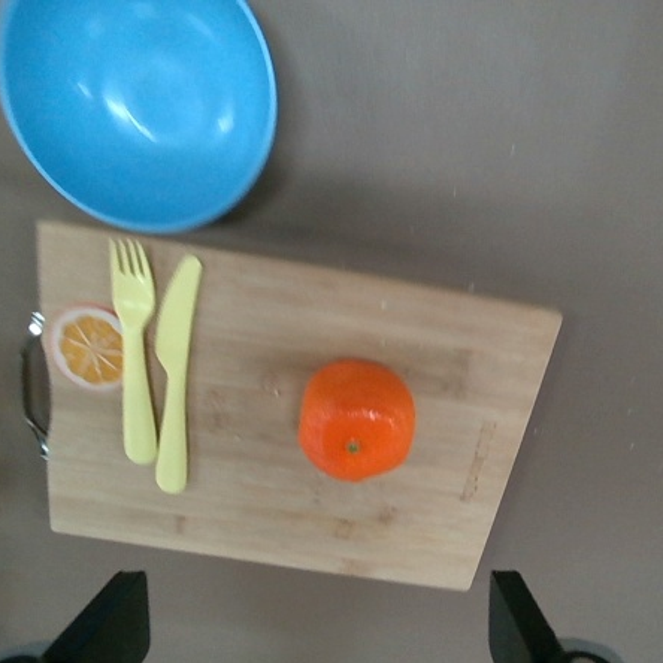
Sliding the orange at x=357, y=417 straight sideways in the image until it meets the yellow plastic utensil at x=175, y=327, which direction would it travel: right or left?
A. right B. left
B. left
If a crop mistakenly cut the yellow plastic utensil at x=175, y=327 out of the photo, which half was removed, left or right?
A. left B. right
A. left
